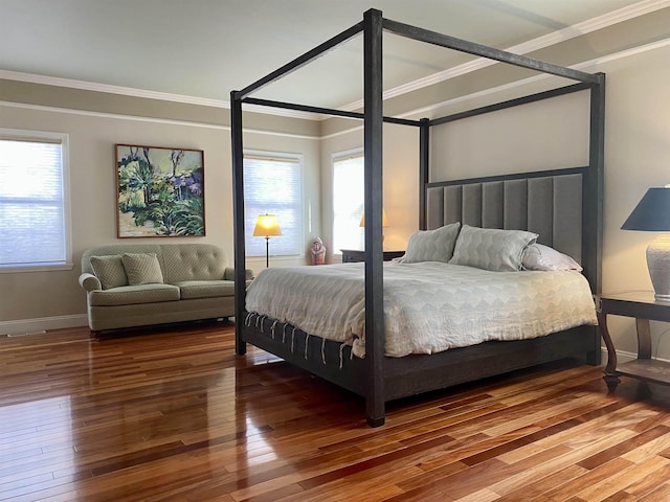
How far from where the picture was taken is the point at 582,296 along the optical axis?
380 centimetres

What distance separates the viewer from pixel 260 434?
106 inches

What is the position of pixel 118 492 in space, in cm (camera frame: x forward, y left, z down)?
(213, 88, 98)

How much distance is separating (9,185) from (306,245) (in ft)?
11.8

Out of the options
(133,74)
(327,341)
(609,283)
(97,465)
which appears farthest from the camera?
(133,74)

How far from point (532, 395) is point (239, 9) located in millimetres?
3311

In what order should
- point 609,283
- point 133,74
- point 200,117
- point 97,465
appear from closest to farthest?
point 97,465 < point 609,283 < point 133,74 < point 200,117

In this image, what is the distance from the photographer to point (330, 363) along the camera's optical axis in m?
3.20

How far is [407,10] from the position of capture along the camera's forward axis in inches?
151

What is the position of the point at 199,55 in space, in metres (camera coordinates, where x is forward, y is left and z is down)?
(4.79, 1.24, -1.78)

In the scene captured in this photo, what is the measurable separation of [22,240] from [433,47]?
4.57 meters

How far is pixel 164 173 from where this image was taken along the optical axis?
20.3ft

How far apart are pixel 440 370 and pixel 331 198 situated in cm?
445

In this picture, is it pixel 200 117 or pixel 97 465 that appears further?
pixel 200 117

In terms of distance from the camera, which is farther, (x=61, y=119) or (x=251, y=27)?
(x=61, y=119)

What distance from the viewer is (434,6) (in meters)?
3.74

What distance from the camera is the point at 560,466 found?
2.33 meters

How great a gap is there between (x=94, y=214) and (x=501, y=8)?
461 centimetres

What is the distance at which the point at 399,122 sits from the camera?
17.7ft

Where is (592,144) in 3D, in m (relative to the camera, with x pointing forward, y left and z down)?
(3.97, -1.95, -0.80)

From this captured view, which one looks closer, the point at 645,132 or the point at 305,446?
the point at 305,446

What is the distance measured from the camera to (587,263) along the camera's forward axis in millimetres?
3994

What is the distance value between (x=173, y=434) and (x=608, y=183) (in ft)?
11.6
